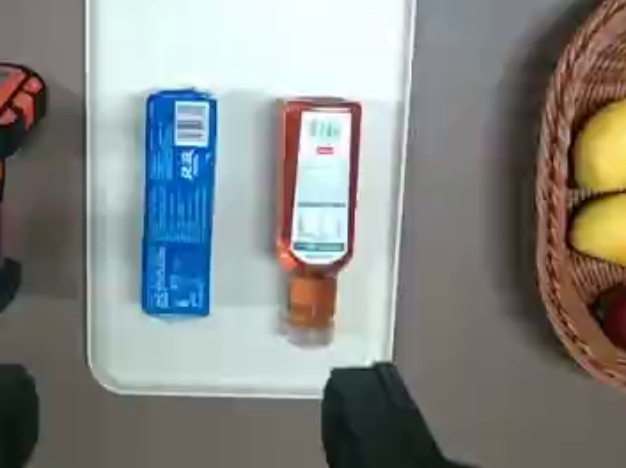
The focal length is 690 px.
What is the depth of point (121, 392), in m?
0.616
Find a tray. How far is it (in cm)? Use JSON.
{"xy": [258, 29], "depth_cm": 56.4}
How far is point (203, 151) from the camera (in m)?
0.523
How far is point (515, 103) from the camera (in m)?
0.571
